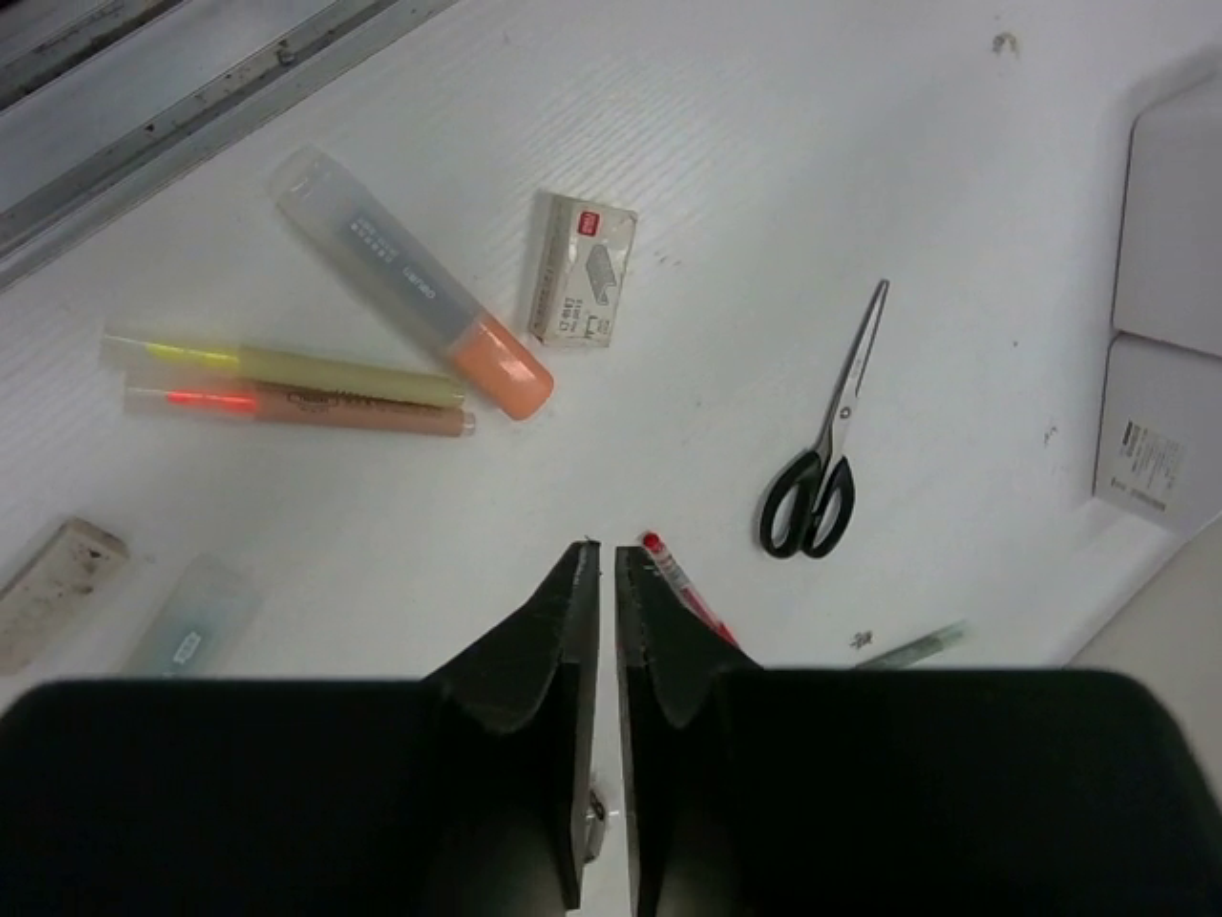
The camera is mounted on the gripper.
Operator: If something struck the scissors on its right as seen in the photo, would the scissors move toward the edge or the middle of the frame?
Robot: the middle
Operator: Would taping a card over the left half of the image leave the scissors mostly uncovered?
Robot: yes
